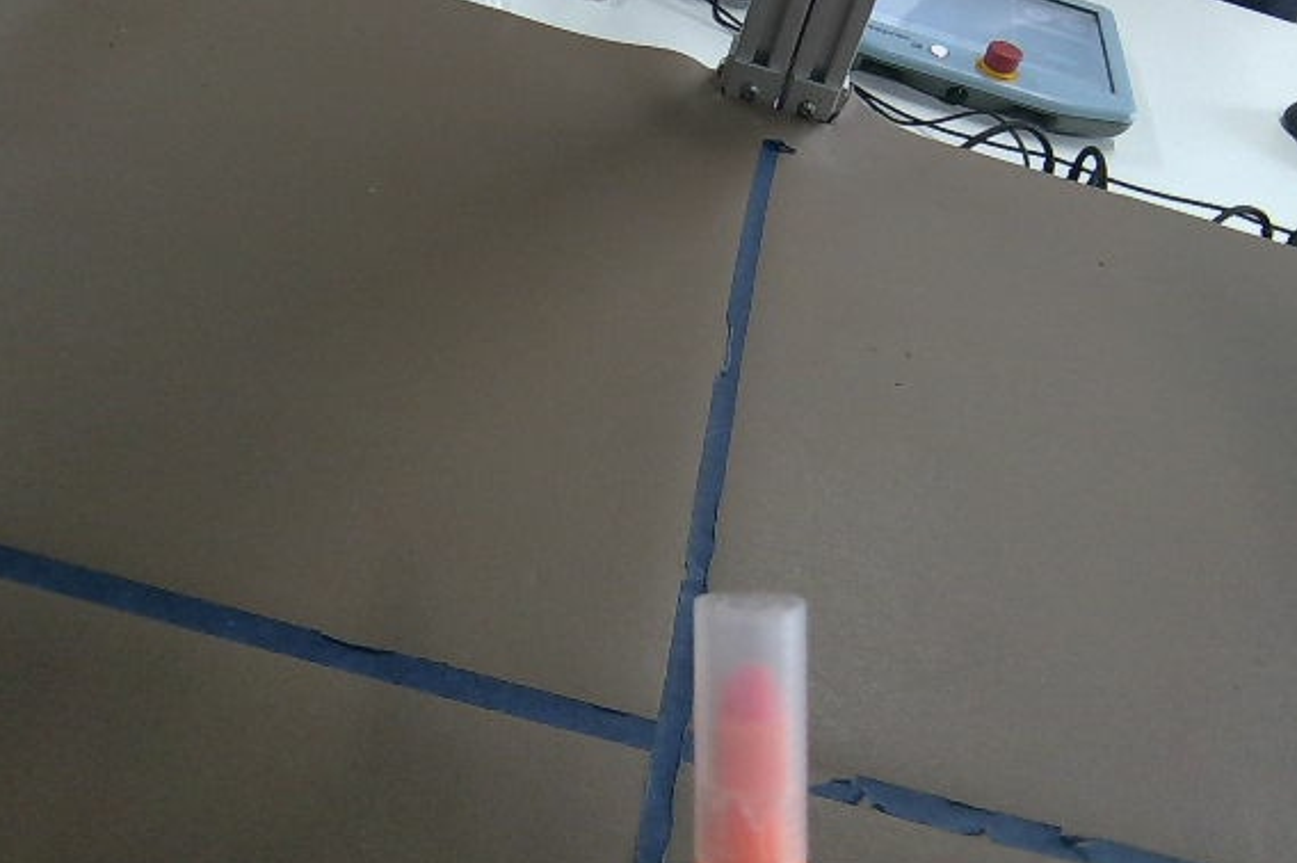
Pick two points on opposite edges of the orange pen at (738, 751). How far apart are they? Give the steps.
Physical size ≈ 1.6 cm
Opposite edges: (695, 751), (804, 751)
Size in pixels = 804 - 695 = 109 px
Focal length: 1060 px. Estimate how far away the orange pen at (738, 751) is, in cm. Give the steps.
Distance = focal length * physical size / size in pixels = 1060 * 1.6 / 109 = 15.6 cm
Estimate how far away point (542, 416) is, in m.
0.399
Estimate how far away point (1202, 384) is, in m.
0.512
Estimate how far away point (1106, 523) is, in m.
0.429
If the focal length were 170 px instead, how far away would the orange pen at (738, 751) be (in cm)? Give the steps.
Distance = focal length * physical size / size in pixels = 170 * 1.6 / 109 = 2.5 cm
